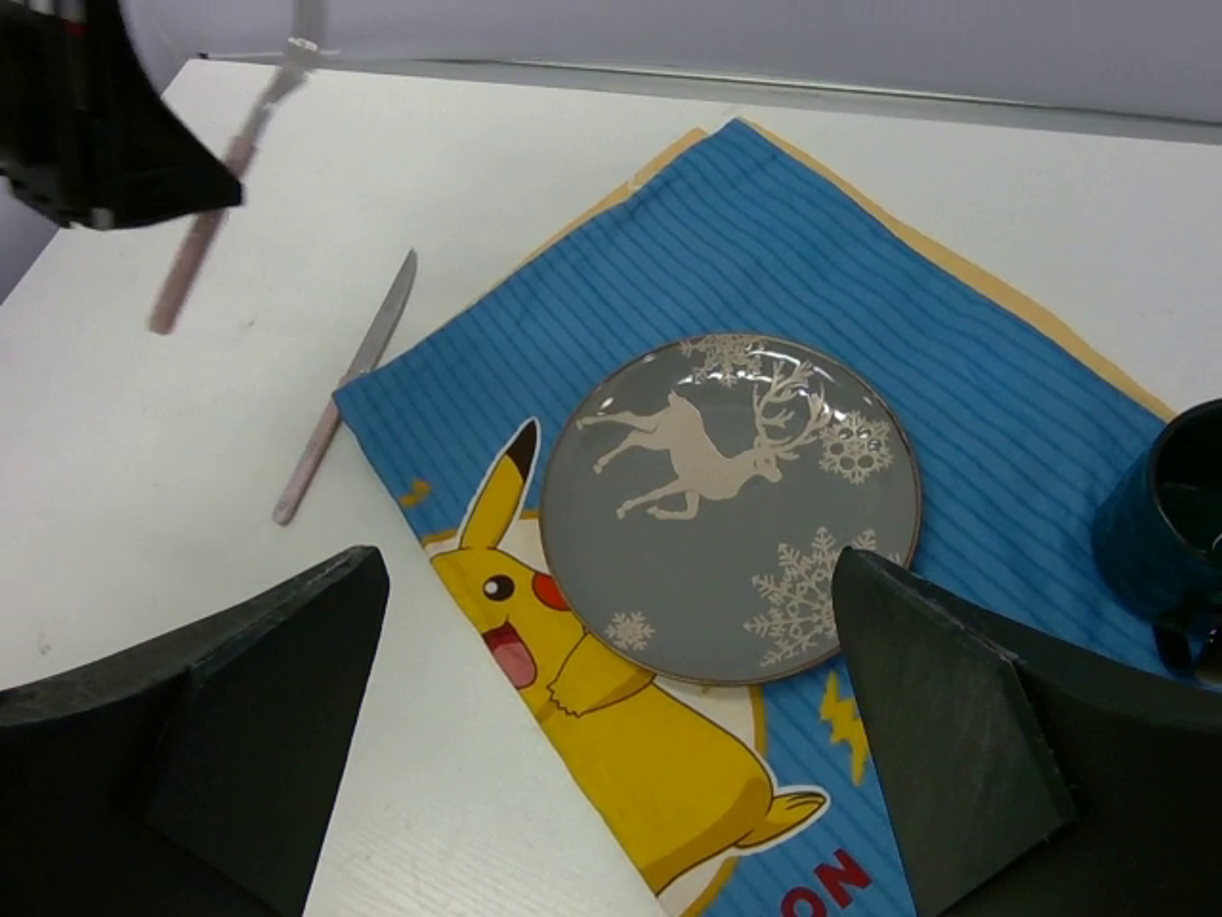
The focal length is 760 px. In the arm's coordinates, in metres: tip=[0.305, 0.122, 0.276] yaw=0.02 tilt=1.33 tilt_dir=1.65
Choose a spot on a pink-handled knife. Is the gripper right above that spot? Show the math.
Pink-handled knife: at (310, 461)
Where the gripper would land: (726, 729)
Error right in the picture ≈ -0.275 m
Error up in the picture ≈ 0.182 m
Picture right, in the arm's axes = (cos(yaw), sin(yaw)) = (cos(0.02), sin(0.02)) = (1.000, 0.020)
Picture up, in the arm's axes = (-sin(yaw), cos(yaw)) = (-0.020, 1.000)
Move = error right × picture right + error up × picture up = -0.275 × (1.000, 0.020) + 0.182 × (-0.020, 1.000) = (-0.279, 0.176) m
Target = tip + move = (0.305, 0.122) + (-0.279, 0.176) = (0.026, 0.298) m
Length of the move = √((-0.279)² + 0.176²) = 0.330 m
Lined up (within 0.02 m)? 0.330 ≥ 0.02, so no
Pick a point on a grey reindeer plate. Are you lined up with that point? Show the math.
Grey reindeer plate: at (730, 505)
Where the gripper would land: (726, 729)
Error right in the picture ≈ 0.010 m
Error up in the picture ≈ 0.122 m
Picture right, in the arm's axes = (cos(yaw), sin(yaw)) = (cos(0.02), sin(0.02)) = (1.000, 0.020)
Picture up, in the arm's axes = (-sin(yaw), cos(yaw)) = (-0.020, 1.000)
Move = error right × picture right + error up × picture up = 0.010 × (1.000, 0.020) + 0.122 × (-0.020, 1.000) = (0.008, 0.122) m
Target = tip + move = (0.305, 0.122) + (0.008, 0.122) = (0.313, 0.244) m
Length of the move = √(0.008² + 0.122²) = 0.122 m
Lined up (within 0.02 m)? 0.122 ≥ 0.02, so no
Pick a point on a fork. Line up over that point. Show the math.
Fork: at (186, 268)
Where the gripper would land: (726, 729)
Error right in the picture ≈ -0.264 m
Error up in the picture ≈ 0.224 m
Picture right, in the arm's axes = (cos(yaw), sin(yaw)) = (cos(0.02), sin(0.02)) = (1.000, 0.020)
Picture up, in the arm's axes = (-sin(yaw), cos(yaw)) = (-0.020, 1.000)
Move = error right × picture right + error up × picture up = -0.264 × (1.000, 0.020) + 0.224 × (-0.020, 1.000) = (-0.268, 0.219) m
Target = tip + move = (0.305, 0.122) + (-0.268, 0.219) = (0.037, 0.341) m
Length of the move = √((-0.268)² + 0.219²) = 0.346 m
Lined up before the move (within 0.02 m)? 0.346 ≥ 0.02, so no
